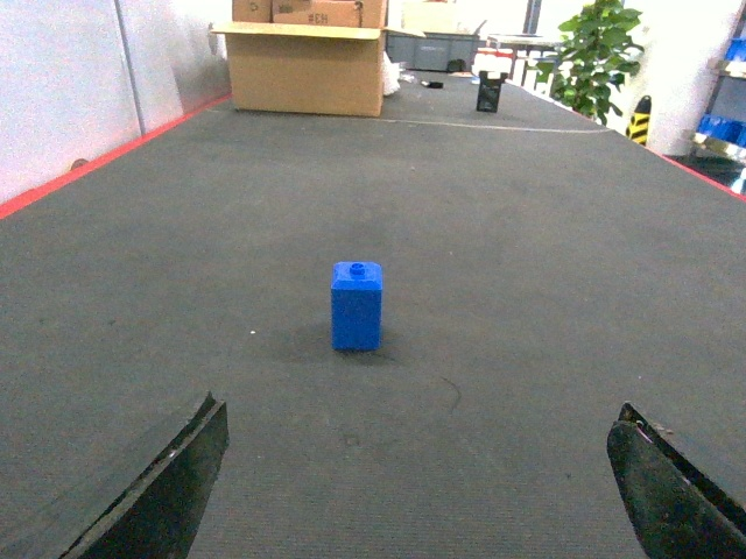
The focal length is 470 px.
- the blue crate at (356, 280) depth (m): 0.42
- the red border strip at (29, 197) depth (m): 0.77
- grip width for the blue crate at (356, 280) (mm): 45
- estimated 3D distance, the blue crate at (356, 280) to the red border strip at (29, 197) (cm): 68
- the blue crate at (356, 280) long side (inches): 3
